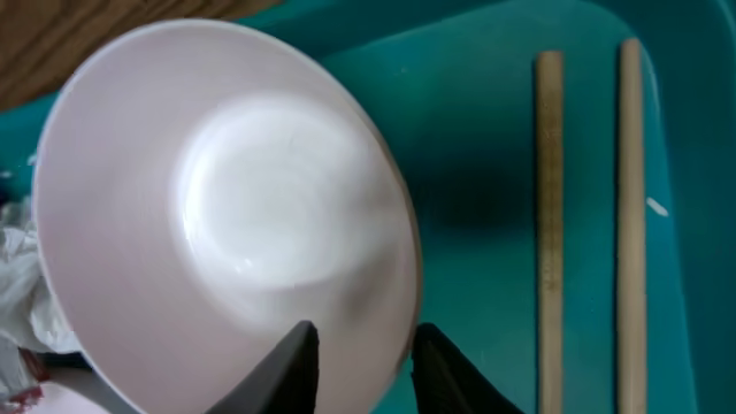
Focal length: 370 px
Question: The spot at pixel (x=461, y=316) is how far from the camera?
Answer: roughly 137 mm

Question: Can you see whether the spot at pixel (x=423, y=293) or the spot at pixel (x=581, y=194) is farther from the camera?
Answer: the spot at pixel (x=423, y=293)

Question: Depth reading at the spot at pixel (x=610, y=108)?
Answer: roughly 112 mm

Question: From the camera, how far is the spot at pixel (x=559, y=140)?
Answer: roughly 117 mm

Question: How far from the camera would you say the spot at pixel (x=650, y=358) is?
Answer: roughly 119 mm

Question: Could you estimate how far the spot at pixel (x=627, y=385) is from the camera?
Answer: roughly 121 mm

